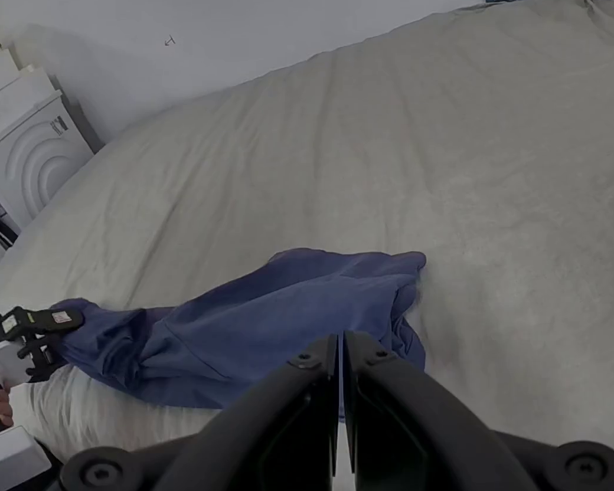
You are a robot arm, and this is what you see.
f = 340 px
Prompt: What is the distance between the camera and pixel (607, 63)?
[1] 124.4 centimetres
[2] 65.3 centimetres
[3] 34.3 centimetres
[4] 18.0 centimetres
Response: 3

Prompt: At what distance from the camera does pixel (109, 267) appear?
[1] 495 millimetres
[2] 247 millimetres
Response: 1

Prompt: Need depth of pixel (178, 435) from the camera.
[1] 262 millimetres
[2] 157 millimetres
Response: 1

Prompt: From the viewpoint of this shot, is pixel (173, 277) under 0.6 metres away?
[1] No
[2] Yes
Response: 2

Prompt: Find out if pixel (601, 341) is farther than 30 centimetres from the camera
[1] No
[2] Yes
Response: 1

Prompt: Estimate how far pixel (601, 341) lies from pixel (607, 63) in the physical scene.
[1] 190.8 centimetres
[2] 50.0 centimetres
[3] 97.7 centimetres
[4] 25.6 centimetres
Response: 2

